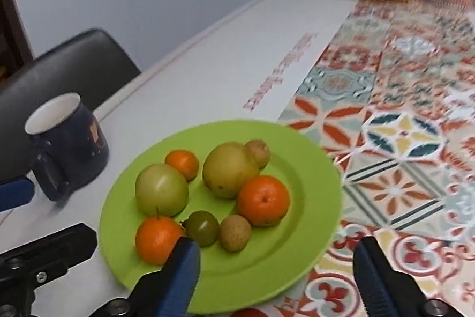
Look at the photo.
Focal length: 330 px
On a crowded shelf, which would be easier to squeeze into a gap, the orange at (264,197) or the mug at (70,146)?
the orange
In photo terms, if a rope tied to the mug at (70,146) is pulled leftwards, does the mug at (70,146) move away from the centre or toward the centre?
away from the centre
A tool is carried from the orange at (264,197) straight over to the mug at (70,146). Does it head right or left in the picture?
left
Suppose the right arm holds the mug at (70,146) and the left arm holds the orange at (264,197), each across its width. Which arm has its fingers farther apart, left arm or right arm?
right arm
